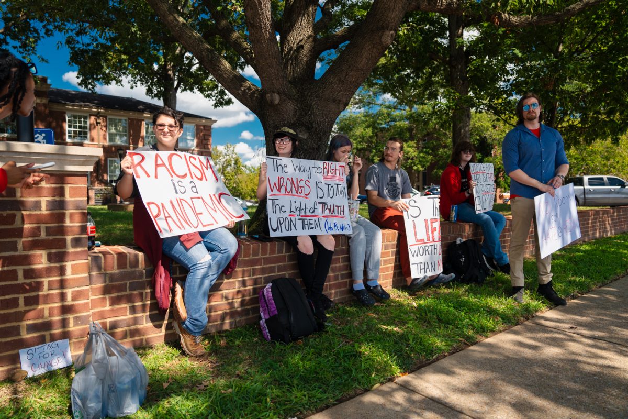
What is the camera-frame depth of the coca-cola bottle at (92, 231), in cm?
329.1
